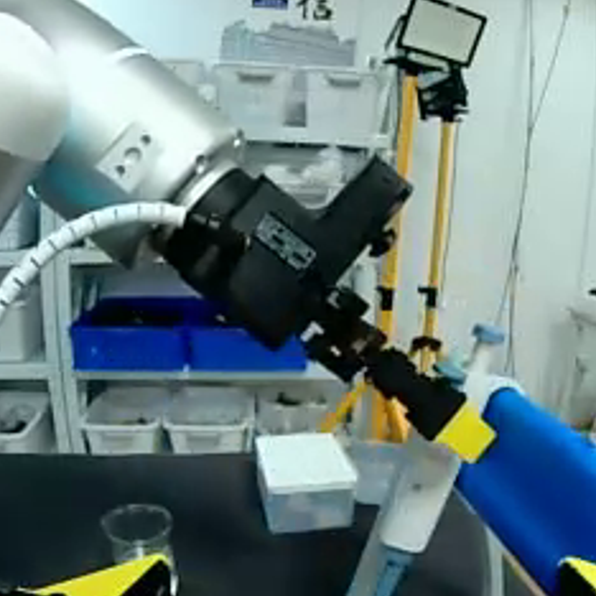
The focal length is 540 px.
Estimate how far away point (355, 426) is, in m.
2.26
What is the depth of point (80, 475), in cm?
66.6
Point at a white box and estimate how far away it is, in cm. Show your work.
Location: (301, 469)
Edge pixels: (261, 486), (355, 478)
Size in pixels = sqrt((355 - 261)^2 + (486 - 478)^2) = 94 px
Actual size ≈ 10.6 cm
Depth = focal length * actual size / size in pixels = 540 * 10.6 / 94 = 60.9 cm
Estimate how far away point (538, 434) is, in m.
0.26
